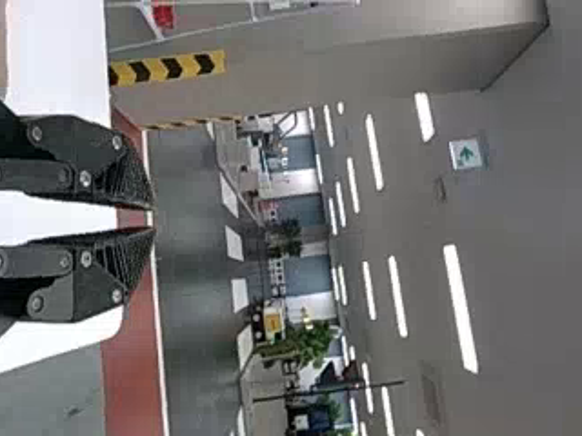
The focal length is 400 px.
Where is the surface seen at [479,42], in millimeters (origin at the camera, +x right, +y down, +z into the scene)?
(1152, -1076, 2404)

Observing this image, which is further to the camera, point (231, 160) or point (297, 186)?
point (297, 186)

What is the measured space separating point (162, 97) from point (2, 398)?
1868mm

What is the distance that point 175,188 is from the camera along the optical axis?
12.905 ft

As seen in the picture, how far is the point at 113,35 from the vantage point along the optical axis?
2273 mm

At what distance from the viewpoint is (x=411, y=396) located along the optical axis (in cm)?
627.0

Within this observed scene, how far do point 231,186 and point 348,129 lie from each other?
2.846 meters

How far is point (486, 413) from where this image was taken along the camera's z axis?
374.3 cm

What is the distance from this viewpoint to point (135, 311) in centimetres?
260.5

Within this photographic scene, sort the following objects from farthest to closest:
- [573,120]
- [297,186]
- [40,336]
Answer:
[297,186] → [573,120] → [40,336]

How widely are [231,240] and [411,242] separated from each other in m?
3.321

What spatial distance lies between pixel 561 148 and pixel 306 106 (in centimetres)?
166.7

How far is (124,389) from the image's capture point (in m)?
2.285

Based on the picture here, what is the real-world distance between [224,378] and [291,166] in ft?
29.334

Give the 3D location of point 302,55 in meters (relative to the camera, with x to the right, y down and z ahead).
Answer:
(0.068, -0.949, 2.291)

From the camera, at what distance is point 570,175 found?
2269 millimetres

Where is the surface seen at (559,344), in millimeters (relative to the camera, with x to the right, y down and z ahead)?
(1738, 819, 2554)

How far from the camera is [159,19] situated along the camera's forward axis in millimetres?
2102

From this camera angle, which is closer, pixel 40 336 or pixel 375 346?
pixel 40 336

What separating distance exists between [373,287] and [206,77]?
6562 millimetres

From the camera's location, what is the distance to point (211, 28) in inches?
87.02

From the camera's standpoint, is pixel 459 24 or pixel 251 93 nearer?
pixel 459 24

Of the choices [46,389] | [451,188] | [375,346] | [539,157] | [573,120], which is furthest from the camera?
[375,346]
